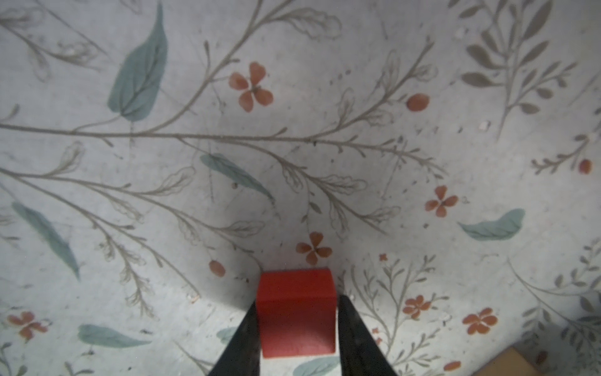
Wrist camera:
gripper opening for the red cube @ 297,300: 30mm
